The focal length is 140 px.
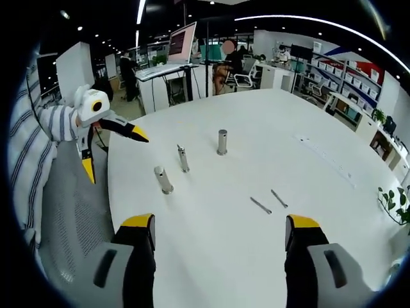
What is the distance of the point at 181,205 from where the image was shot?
0.243 meters

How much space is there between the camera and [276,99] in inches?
26.91

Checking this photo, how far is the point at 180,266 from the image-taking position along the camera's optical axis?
0.160 m

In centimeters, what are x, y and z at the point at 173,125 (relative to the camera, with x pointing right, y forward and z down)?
(-14.1, 45.2, -11.2)

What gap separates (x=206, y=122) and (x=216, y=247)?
384mm

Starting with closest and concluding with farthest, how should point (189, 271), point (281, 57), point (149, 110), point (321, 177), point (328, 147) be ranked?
point (189, 271) → point (321, 177) → point (328, 147) → point (149, 110) → point (281, 57)

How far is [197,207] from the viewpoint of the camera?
241mm

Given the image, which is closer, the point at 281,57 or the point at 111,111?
the point at 111,111

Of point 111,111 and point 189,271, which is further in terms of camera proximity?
point 111,111

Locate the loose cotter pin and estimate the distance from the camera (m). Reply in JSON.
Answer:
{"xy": [279, 198], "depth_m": 0.249}

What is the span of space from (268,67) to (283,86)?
702 mm

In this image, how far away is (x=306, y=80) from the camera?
10.775ft

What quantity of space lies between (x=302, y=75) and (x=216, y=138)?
4.981m

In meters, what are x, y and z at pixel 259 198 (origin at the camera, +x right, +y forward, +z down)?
(0.091, 0.255, 0.081)

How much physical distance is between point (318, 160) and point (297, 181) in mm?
140

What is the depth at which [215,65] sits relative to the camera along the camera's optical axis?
1.953 meters

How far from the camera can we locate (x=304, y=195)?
25.0 cm

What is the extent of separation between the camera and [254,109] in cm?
55.2
